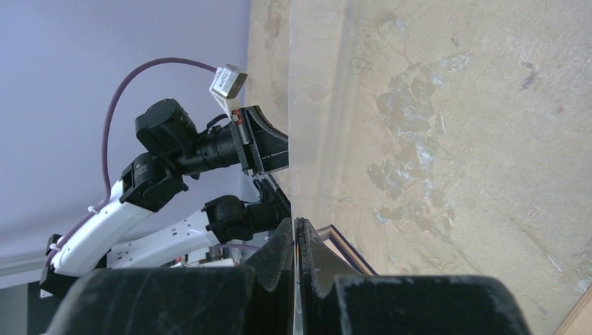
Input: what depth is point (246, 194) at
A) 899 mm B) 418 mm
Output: A
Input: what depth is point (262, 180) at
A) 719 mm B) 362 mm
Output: A
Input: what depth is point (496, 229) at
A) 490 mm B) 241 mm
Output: B
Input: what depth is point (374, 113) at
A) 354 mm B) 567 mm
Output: A
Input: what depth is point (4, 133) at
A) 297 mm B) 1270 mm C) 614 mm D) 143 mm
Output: C
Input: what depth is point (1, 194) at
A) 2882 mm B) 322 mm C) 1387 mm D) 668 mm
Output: D
